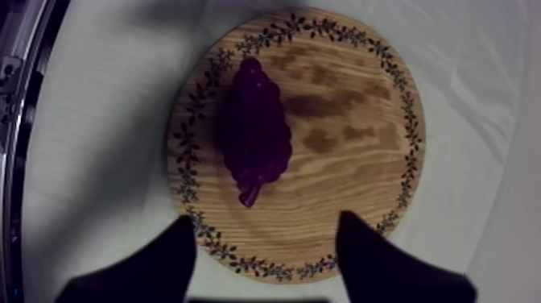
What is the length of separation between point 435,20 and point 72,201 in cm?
47.1

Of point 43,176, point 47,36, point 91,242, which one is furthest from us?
point 91,242

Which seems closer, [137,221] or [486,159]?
[137,221]

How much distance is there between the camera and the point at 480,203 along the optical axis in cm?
44.1

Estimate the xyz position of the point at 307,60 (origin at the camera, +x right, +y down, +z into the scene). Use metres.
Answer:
(0.029, -0.092, 0.306)

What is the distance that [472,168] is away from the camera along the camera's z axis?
16.39 inches

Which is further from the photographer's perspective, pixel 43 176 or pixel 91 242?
pixel 91 242

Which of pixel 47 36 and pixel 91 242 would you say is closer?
pixel 47 36

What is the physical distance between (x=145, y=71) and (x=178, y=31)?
47 millimetres

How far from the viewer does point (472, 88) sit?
386mm

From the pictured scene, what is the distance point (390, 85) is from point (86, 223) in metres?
0.36

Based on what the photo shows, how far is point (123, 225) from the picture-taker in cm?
27.8

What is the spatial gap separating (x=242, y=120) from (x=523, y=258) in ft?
1.70

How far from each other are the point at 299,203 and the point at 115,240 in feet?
0.65

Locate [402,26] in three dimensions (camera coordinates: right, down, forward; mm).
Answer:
(147, -151, 332)

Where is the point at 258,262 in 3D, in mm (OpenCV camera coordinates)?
(-22, 118, 322)

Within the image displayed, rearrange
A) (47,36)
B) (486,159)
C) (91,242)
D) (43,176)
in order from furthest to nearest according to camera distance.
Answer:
(486,159), (91,242), (43,176), (47,36)

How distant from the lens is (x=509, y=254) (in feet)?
1.38

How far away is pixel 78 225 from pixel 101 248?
3.4cm

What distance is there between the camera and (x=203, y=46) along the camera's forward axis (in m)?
0.27

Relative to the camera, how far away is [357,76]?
0.33 meters

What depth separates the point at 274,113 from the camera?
0.27 meters

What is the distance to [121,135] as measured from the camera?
26.3 cm
